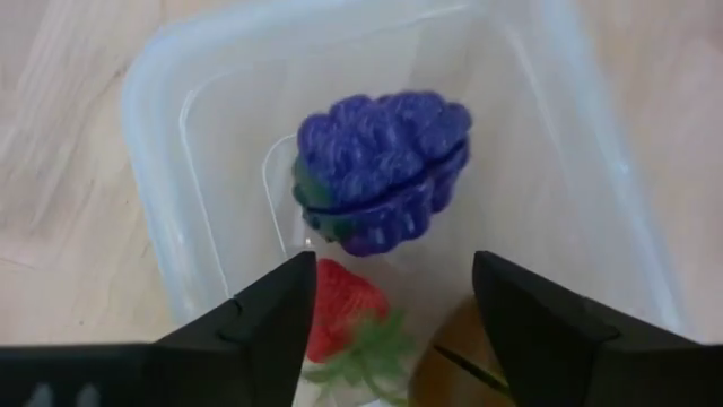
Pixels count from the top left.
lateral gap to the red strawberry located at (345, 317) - 1.6 centimetres left.
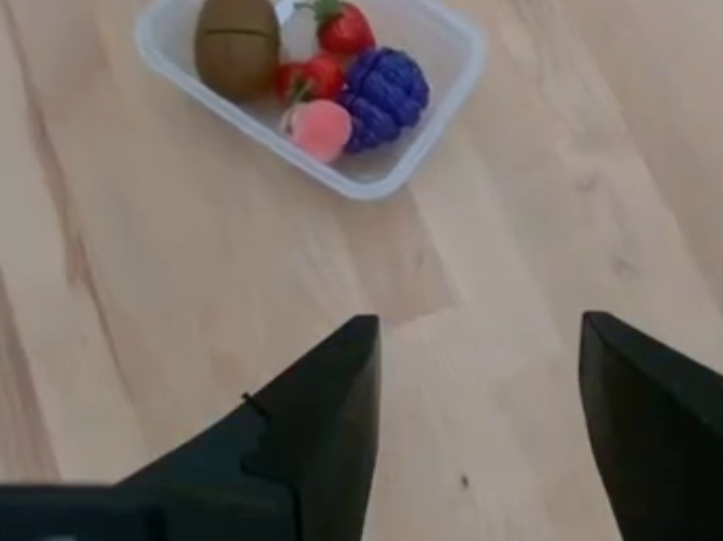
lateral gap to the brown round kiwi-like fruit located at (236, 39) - 10.7 centimetres left.
